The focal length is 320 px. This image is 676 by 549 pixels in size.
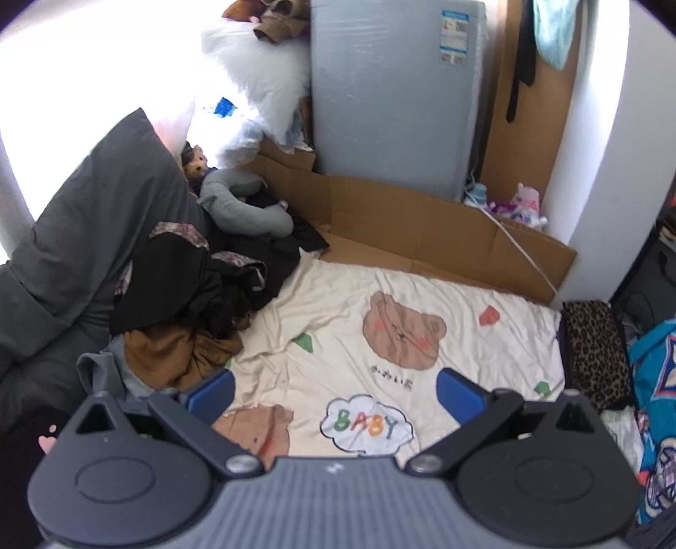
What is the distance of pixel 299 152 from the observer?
82.4cm

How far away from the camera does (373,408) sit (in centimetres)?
57.9

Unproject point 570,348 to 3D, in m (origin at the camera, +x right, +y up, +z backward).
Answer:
(0.582, -0.143, -0.608)

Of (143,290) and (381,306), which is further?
(381,306)

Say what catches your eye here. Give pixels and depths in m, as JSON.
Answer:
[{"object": "grey washing machine", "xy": [389, 93], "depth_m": 0.659}, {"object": "grey pillow", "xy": [85, 228], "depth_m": 0.487}, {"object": "brown garment", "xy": [178, 351], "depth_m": 0.556}, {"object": "cream bear-print sheet", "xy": [380, 304], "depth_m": 0.763}]

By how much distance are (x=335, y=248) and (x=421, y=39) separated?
2.178ft

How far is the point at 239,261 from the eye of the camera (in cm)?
67.7

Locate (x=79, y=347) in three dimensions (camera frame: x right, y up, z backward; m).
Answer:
(-0.561, -0.120, -0.478)

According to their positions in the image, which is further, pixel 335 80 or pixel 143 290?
pixel 335 80

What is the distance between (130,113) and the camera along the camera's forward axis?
0.543m

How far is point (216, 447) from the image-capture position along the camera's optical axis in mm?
61

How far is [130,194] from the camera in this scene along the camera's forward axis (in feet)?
1.832

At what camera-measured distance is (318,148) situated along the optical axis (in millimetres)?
849

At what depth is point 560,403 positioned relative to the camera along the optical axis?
0.071 metres

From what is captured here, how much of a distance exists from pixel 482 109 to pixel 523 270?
533mm

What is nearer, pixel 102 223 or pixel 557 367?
pixel 102 223

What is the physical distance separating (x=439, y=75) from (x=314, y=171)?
47.1 centimetres

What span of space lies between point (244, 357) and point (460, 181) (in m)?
0.714
